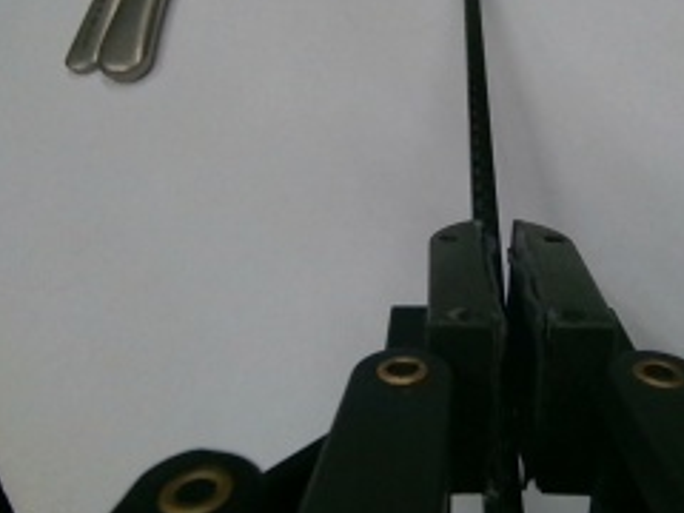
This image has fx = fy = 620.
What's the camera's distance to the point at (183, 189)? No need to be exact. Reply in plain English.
It's 18 centimetres away.
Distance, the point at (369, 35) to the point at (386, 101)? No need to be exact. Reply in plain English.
approx 3 centimetres
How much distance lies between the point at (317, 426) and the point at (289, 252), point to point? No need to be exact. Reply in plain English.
That's roughly 5 centimetres.
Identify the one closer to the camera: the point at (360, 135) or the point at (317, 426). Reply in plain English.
The point at (317, 426), by the look of it.
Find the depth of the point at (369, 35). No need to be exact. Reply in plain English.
20 centimetres from the camera.
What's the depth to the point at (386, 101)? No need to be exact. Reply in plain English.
The depth is 18 centimetres.
